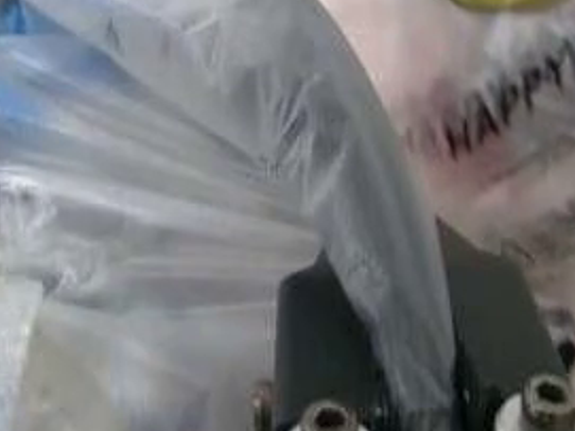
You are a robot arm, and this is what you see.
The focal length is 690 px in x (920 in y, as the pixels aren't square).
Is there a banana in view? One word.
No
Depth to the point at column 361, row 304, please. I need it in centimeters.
10.4
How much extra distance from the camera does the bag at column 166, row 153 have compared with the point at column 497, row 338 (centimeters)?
5.0
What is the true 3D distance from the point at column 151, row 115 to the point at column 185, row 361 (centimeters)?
4.1
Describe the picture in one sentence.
A dark gripper pinches a sheet of clear, wrinkled plastic, with a pinkish surface bearing black lettering behind it.
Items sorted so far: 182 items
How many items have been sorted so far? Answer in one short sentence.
So far, 182 items have been sorted.
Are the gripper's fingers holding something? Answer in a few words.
Yes, some clear plastic.
